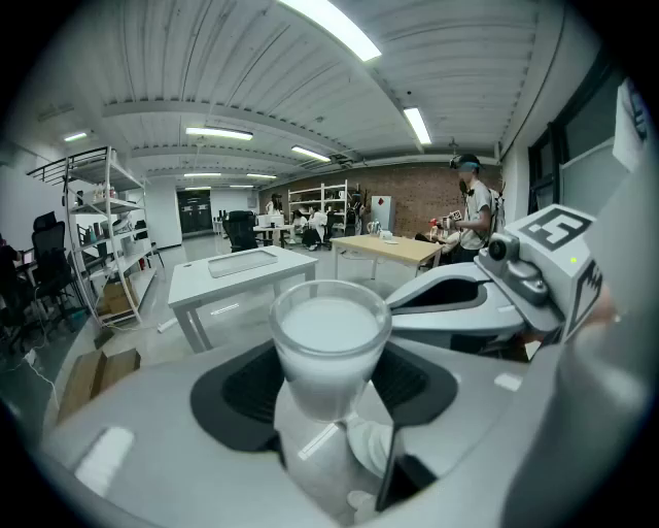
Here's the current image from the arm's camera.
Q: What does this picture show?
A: A gripper holds a clear cup of white liquid in a large workshop-like room with tables, shelves, office chairs and a person standing on the right.
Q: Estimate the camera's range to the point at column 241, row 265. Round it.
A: Looks like 0.7 m.
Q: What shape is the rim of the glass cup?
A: Round
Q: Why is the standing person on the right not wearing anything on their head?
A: The person is actually wearing a dark cap.
